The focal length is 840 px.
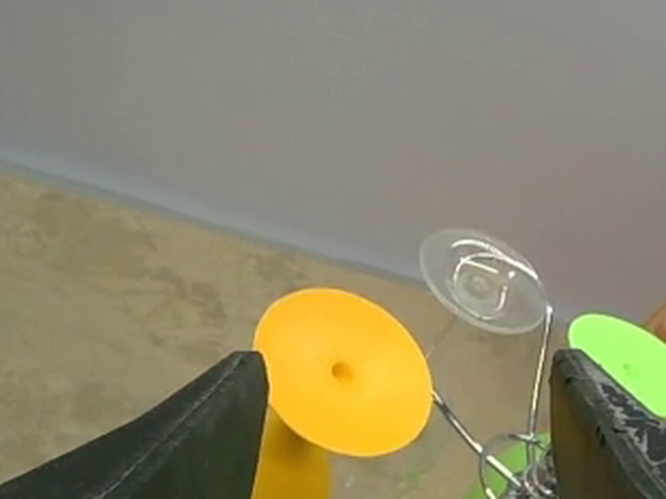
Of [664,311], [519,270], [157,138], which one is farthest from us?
[157,138]

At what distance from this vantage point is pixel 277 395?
30.6 cm

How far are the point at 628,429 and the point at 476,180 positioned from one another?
82.6 centimetres

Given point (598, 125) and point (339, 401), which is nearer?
point (339, 401)

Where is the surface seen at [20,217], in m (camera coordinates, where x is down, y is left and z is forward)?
(-0.029, 0.272, 0.779)

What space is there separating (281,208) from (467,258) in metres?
0.522

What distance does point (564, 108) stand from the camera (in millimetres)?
853

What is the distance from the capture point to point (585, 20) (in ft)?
2.570

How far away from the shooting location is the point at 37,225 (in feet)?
2.558

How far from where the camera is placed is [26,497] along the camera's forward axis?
0.287ft

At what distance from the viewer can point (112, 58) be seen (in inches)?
30.57

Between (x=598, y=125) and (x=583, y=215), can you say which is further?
(x=583, y=215)

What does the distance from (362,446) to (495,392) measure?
619 mm

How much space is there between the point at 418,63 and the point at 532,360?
15.15 inches

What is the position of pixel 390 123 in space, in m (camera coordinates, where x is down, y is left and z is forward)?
(-0.129, -0.061, 0.849)

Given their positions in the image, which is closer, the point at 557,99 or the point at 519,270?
the point at 519,270

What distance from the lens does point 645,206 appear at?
963mm

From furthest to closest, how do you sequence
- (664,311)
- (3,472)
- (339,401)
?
1. (664,311)
2. (3,472)
3. (339,401)

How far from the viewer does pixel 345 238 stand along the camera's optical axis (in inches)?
37.35

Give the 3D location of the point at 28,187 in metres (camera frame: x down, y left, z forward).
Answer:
(-0.058, 0.276, 0.810)

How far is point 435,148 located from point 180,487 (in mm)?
794

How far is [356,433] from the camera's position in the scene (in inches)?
12.21

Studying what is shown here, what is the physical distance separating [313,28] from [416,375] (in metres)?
0.504
